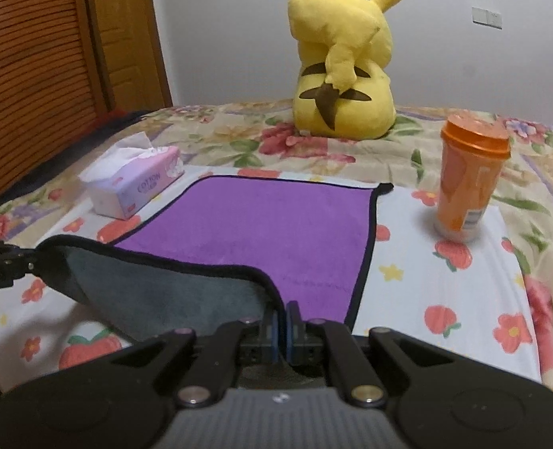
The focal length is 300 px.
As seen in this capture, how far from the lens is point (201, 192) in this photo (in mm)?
447

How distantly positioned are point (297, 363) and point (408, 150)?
565mm

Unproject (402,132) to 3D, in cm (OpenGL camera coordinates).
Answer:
(30.1, 22.5, -64.4)

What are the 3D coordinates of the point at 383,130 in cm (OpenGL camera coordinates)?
(24.3, 21.8, -62.4)

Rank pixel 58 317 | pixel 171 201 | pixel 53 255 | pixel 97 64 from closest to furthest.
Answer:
pixel 53 255
pixel 58 317
pixel 171 201
pixel 97 64

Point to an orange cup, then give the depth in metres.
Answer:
[468, 177], 0.252 metres

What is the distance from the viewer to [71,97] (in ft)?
2.372

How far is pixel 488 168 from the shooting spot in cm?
23.5

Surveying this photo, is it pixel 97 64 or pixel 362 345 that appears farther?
pixel 97 64

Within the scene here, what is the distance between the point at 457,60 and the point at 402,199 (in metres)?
1.353

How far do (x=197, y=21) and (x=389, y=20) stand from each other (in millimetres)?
1131

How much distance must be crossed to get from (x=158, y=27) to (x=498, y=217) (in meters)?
2.143

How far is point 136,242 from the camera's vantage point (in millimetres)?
358

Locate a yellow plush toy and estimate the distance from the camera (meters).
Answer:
[341,65], 0.516 meters

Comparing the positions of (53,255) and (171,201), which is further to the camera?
(171,201)

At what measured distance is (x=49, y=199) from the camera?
0.529m

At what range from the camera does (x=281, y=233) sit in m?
0.342

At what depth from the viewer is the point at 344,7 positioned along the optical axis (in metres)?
0.463

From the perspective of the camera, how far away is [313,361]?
9.1 centimetres
